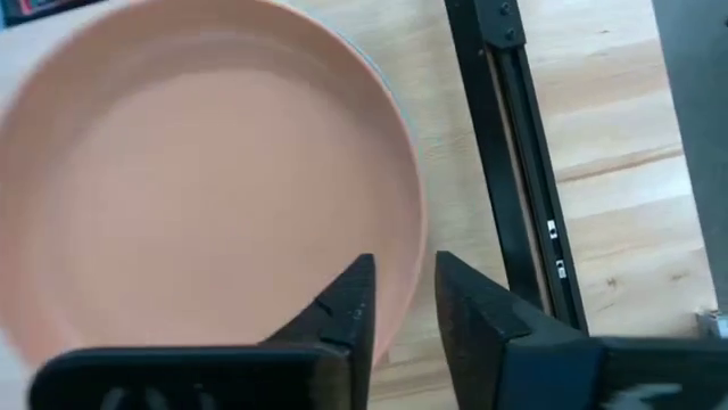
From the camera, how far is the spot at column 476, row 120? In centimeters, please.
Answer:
14.6 centimetres
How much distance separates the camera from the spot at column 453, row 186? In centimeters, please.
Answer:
32.3 centimetres
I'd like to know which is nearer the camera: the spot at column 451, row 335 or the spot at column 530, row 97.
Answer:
the spot at column 451, row 335
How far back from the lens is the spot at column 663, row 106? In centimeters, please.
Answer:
30.9 centimetres
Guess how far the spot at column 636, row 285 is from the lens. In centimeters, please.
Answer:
31.4 centimetres
